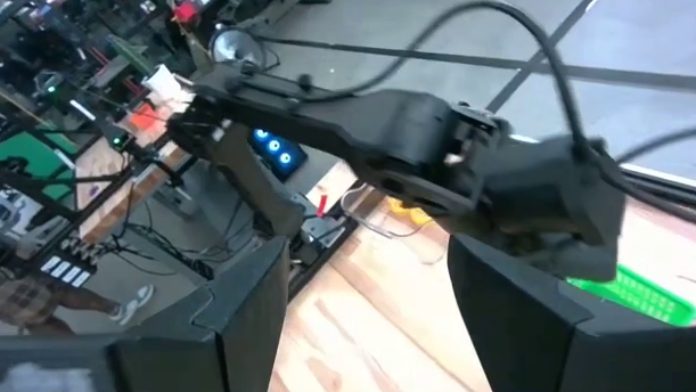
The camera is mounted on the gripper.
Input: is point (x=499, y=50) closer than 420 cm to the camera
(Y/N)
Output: Y.
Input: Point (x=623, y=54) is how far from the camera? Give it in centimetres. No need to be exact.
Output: About 178 cm.
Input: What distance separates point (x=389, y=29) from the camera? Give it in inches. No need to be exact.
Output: About 125 in.
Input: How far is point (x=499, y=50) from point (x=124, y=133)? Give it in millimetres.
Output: About 2091 mm.
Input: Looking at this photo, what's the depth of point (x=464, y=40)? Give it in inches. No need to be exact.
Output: About 99 in.
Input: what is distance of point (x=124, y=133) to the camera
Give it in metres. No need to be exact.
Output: About 1.46 m.
